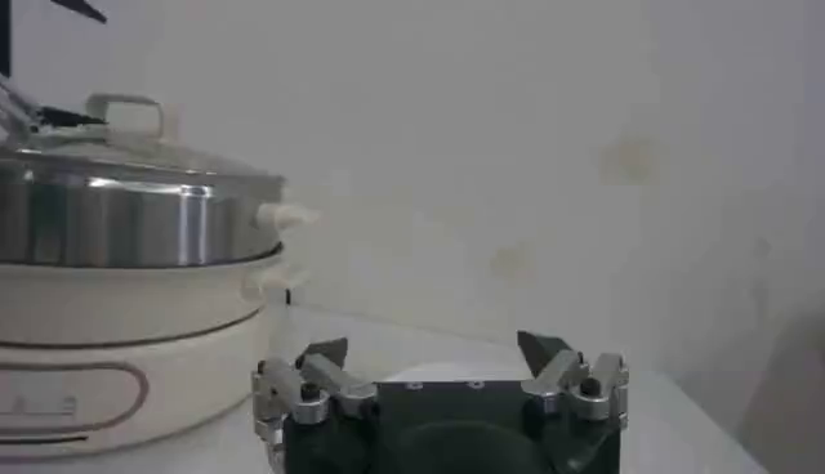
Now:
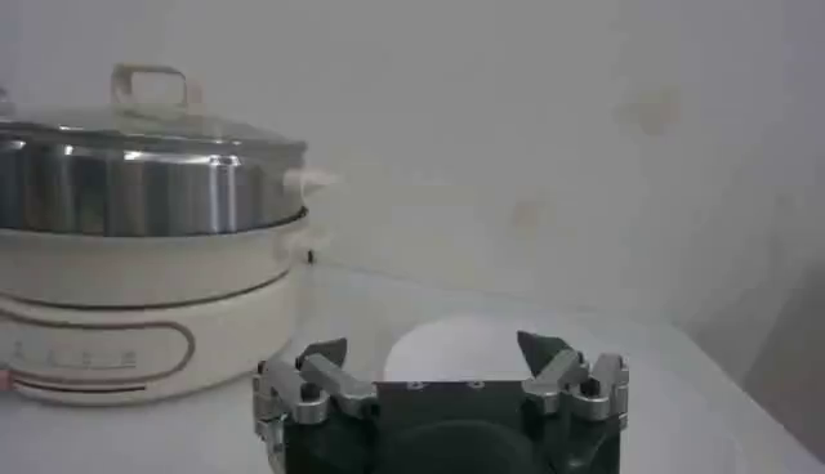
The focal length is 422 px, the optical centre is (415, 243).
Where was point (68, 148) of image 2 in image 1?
[29, 173]
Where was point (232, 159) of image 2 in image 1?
[205, 189]
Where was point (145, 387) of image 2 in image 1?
[86, 436]
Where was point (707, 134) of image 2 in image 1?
[684, 183]
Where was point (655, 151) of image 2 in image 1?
[635, 198]
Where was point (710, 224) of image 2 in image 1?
[691, 272]
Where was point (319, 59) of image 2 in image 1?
[305, 101]
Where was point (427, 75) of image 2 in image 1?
[412, 119]
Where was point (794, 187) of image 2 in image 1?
[769, 237]
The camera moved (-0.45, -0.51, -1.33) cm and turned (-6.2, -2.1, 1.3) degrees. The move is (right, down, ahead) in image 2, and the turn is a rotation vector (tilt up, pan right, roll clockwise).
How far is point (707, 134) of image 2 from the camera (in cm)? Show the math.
Same point in image 1: (684, 183)
Lens distortion: small
Corrected for the turn = (684, 183) rotated by (6.2, 2.1, -1.3) degrees = (711, 127)
Shift in y = 127 - 134 = -7 px, too small to triangulate
Depth ≈ 60.0 cm
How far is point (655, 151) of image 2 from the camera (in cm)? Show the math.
Same point in image 1: (635, 198)
Lens distortion: small
Corrected for the turn = (635, 198) rotated by (6.2, 2.1, -1.3) degrees = (658, 144)
Shift in y = 144 - 151 = -7 px, too small to triangulate
Depth ≈ 61.8 cm
